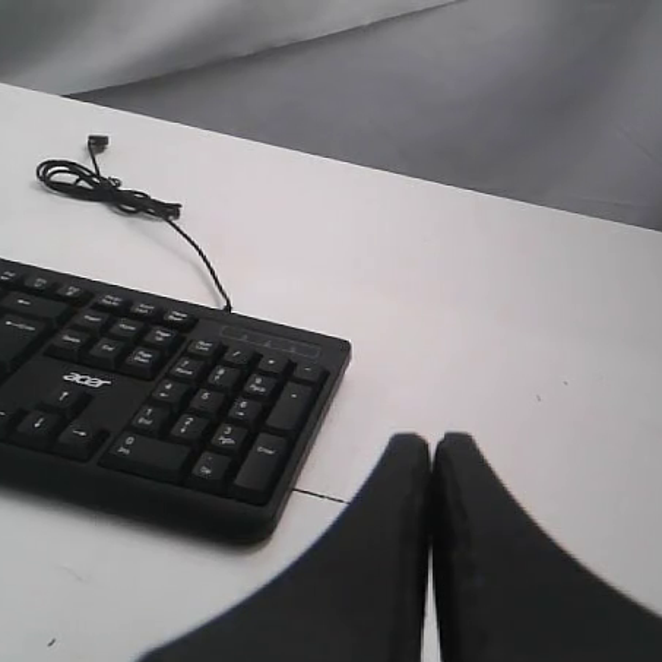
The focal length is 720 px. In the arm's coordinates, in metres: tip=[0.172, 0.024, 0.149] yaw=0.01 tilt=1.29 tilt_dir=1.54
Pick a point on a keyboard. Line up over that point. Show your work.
Keyboard: pixel (149, 408)
Where the gripper would land: below the image
Gap right in the image ≈ -0.103 m
Gap up in the image ≈ 0.171 m
Image right, in the arm's axes = (cos(yaw), sin(yaw)) = (cos(0.01), sin(0.01)) = (1.000, 0.010)
Image up, in the arm's axes = (-sin(yaw), cos(yaw)) = (-0.010, 1.000)
Move = gap right × image right + gap up × image up = -0.103 × (1.000, 0.010) + 0.171 × (-0.010, 1.000) = (-0.105, 0.170) m
Target = tip + move = (0.172, 0.024) + (-0.105, 0.170) = (0.067, 0.194) m
Distance to move = √((-0.105)² + 0.170²) = 0.200 m
Already lined up (within 0.02 m)? 0.200 ≥ 0.02, so no
